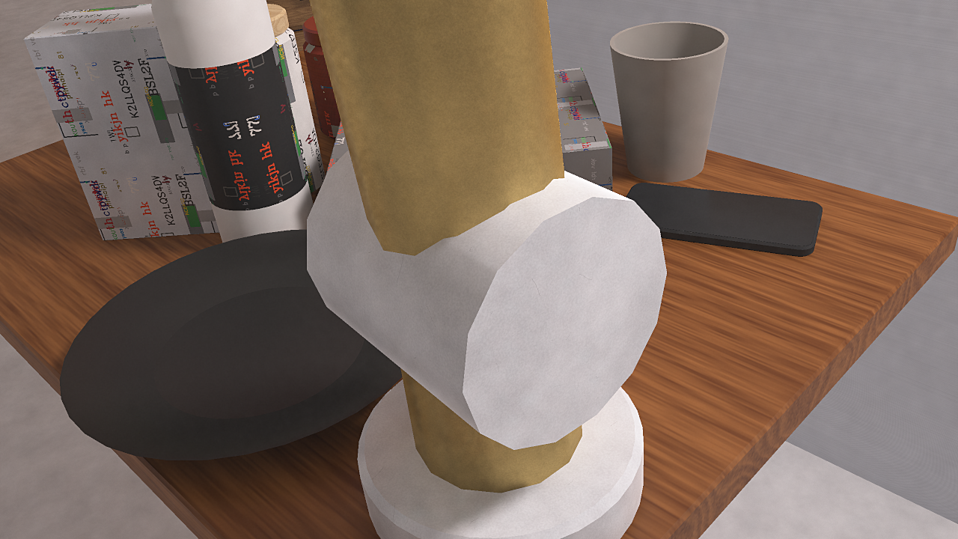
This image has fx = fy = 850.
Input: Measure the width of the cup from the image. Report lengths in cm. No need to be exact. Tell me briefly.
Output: 7 centimetres
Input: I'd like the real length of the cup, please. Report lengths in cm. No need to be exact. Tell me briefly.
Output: Around 13 centimetres long.
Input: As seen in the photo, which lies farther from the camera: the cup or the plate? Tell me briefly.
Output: That would be the cup.
